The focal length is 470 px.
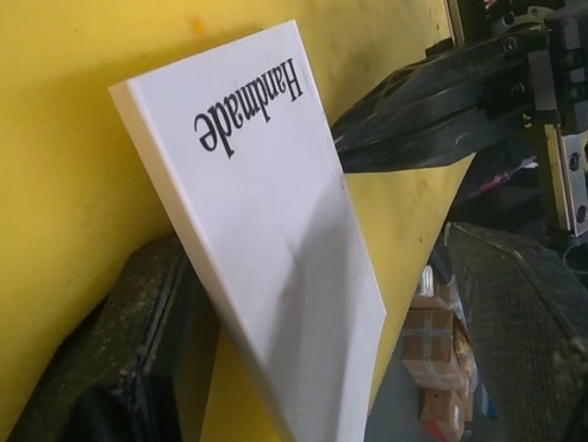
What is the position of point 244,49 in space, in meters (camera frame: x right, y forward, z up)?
(-0.009, 0.082, 0.030)

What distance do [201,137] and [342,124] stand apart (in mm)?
71

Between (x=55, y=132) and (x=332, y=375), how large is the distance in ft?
0.22

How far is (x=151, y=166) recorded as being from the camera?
61 millimetres

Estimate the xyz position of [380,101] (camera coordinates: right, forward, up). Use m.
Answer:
(0.025, 0.132, 0.034)

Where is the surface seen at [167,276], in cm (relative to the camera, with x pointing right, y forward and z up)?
(-1.8, 6.6, -0.8)

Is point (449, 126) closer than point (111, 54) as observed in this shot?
No

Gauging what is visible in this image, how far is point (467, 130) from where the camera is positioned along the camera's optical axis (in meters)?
0.14

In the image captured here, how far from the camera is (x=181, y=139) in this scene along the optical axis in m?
0.06

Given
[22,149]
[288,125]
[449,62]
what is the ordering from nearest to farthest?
[22,149]
[288,125]
[449,62]

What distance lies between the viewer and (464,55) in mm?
135

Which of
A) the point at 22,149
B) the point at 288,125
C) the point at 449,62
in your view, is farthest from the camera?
the point at 449,62

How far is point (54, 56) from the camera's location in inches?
2.76

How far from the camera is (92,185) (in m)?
0.07

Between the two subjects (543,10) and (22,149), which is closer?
(22,149)

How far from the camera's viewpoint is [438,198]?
0.23 meters

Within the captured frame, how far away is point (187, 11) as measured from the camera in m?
0.10

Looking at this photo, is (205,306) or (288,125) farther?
(288,125)

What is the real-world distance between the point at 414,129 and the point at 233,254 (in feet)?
0.26

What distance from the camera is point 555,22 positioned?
0.419 feet

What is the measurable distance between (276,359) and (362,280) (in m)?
0.05

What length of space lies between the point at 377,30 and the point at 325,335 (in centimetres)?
14.3

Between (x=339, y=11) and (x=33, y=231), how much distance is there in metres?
0.13
